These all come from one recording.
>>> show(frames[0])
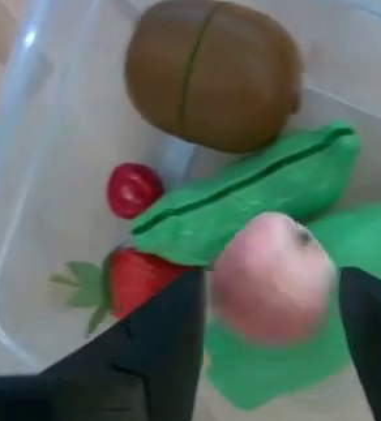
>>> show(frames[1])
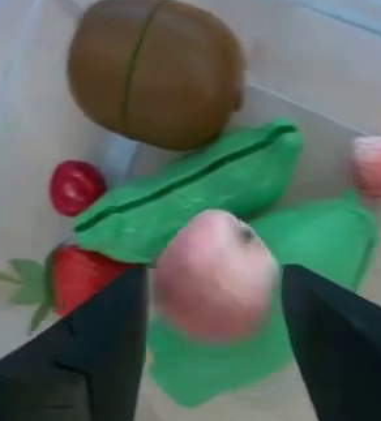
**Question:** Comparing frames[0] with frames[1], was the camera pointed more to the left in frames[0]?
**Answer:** yes

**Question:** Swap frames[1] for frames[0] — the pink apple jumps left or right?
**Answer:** right

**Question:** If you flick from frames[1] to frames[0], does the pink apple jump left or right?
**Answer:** right

